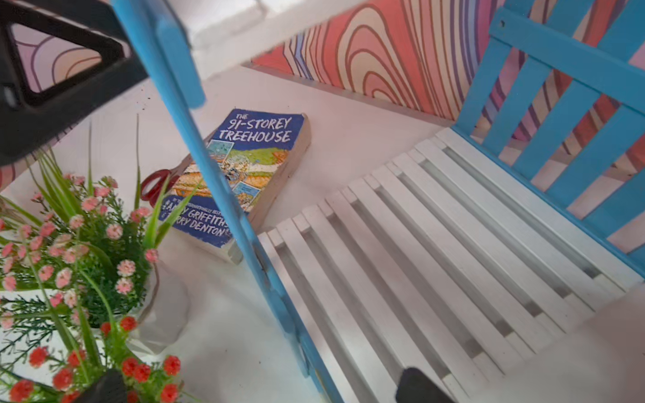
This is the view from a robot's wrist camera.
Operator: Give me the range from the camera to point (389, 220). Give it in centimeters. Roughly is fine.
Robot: 35 centimeters
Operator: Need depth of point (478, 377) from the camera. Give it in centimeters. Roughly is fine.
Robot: 27 centimeters
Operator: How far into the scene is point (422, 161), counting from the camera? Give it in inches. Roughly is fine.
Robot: 16 inches
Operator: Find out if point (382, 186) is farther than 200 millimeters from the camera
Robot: yes
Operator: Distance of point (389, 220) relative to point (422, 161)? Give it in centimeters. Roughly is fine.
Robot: 10 centimeters
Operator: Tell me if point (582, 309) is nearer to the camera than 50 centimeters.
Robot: yes
